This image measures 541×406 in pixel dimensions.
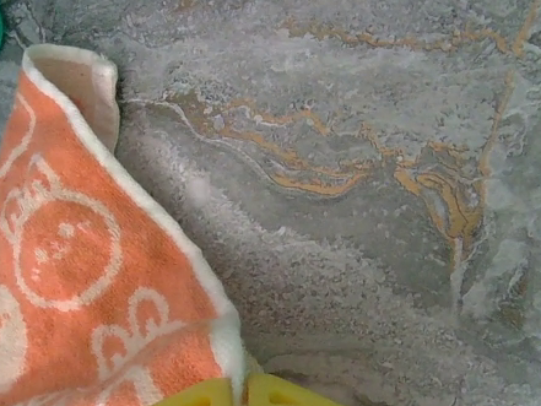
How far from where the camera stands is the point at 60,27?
0.725ft

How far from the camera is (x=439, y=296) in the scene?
0.500ft

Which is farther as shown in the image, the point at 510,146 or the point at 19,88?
the point at 19,88

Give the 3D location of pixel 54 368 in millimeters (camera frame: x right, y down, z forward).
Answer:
(-90, 69, 190)

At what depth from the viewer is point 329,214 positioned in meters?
0.167

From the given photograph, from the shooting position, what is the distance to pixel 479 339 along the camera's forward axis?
5.83 inches

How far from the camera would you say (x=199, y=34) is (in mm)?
186

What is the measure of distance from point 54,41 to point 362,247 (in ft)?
0.569

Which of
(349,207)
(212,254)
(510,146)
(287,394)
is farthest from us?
(212,254)

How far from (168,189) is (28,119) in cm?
7.2

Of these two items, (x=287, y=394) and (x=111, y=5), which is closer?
(x=287, y=394)

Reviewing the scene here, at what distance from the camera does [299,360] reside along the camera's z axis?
0.577ft

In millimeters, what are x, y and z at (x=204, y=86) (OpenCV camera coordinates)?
(-26, -45, 187)

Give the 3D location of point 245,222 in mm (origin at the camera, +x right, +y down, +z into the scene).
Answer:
(-10, 8, 182)

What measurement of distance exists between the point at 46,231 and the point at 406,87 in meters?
0.147

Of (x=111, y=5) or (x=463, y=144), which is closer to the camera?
(x=463, y=144)

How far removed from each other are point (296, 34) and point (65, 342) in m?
0.149

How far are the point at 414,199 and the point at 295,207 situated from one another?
4.1 centimetres

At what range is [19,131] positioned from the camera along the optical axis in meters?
0.210

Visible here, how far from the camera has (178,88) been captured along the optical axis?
192mm

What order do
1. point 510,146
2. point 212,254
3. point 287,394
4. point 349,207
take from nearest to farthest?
1. point 287,394
2. point 510,146
3. point 349,207
4. point 212,254

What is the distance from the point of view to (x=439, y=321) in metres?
0.153

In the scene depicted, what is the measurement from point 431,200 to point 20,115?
0.579ft
